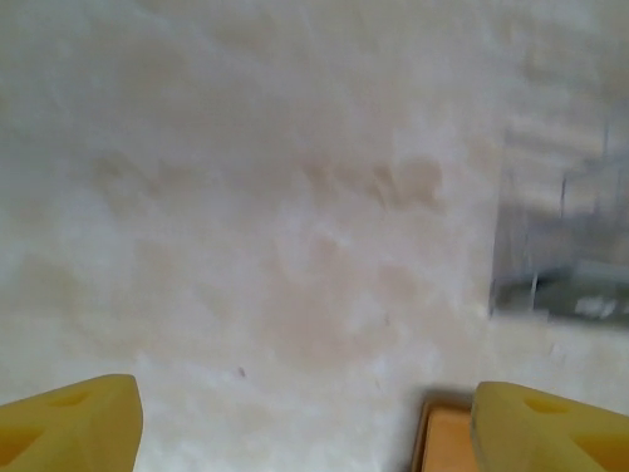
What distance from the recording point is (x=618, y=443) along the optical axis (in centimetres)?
7.2

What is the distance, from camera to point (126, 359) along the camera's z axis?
21.4 centimetres

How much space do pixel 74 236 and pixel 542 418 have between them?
19.5 centimetres

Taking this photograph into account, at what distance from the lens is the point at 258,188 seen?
0.235m

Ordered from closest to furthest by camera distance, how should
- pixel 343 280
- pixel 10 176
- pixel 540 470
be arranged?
pixel 540 470 → pixel 10 176 → pixel 343 280

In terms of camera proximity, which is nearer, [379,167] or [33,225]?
[33,225]

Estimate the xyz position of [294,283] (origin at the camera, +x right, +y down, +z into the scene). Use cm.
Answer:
(-1.0, 2.3, 23.8)

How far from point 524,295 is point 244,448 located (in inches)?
6.10

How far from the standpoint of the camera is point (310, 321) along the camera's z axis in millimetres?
240

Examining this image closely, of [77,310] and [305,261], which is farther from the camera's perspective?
[305,261]

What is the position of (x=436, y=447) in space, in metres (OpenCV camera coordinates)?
(0.058, 0.101, 0.239)

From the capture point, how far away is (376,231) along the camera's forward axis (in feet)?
0.827

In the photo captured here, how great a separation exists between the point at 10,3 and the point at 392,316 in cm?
22.7

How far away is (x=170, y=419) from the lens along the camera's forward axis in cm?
21.9

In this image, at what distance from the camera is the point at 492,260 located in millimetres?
272

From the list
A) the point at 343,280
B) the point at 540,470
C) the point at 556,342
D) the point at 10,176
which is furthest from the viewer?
the point at 556,342

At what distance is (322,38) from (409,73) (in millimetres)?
51

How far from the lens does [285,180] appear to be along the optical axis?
0.785 feet

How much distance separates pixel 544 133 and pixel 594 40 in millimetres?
73

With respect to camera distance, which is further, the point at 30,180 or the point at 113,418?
the point at 30,180

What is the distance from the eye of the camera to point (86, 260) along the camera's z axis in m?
0.211

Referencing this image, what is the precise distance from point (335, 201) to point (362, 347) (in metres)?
0.073

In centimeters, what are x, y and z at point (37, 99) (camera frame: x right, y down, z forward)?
(-12.0, -5.9, 20.7)
